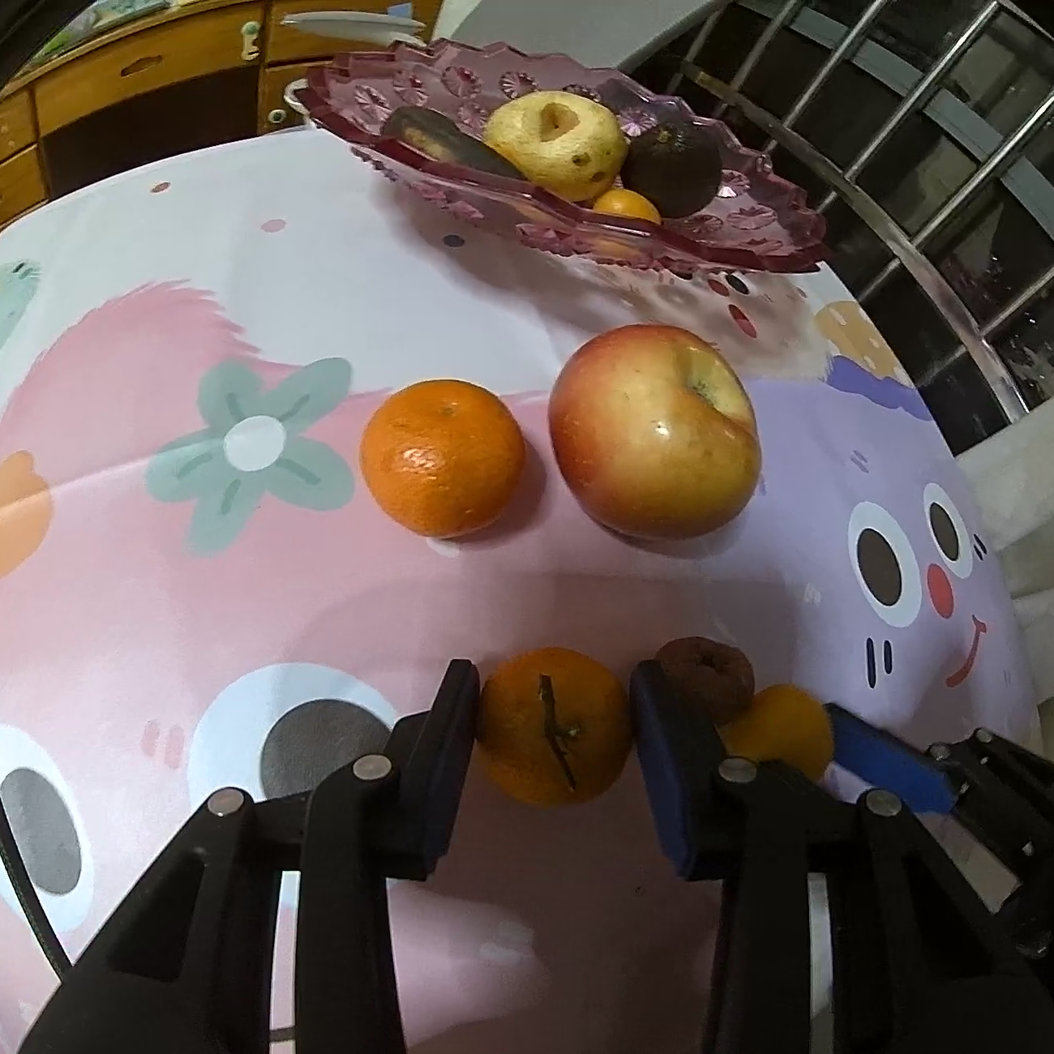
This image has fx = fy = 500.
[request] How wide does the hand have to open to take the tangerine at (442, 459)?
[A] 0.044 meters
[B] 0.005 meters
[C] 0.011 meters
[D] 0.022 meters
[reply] [A]
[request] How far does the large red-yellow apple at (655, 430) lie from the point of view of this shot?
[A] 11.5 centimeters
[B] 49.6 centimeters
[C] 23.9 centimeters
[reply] [A]
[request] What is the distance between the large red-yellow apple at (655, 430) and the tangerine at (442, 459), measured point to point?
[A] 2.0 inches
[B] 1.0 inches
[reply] [A]
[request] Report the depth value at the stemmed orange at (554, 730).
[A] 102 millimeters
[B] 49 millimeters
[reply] [A]
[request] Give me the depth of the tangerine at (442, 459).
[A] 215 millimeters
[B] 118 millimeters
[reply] [B]
